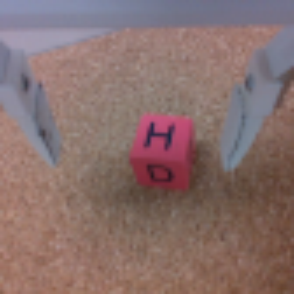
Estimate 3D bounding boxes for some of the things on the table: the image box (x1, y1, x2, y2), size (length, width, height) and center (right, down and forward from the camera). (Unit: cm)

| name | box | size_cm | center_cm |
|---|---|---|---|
| pink letter cube | [130, 116, 196, 189] | [3.6, 3.5, 3.5] | [1.2, 0.5, 24.4] |

